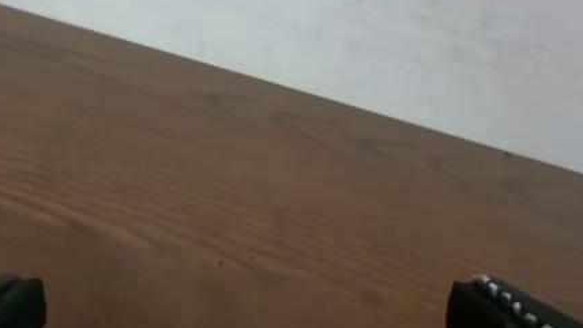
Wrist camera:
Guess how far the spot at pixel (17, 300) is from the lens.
86 millimeters
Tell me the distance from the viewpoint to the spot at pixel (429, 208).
472 millimeters
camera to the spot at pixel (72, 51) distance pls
488 millimeters
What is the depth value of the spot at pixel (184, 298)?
284 millimeters
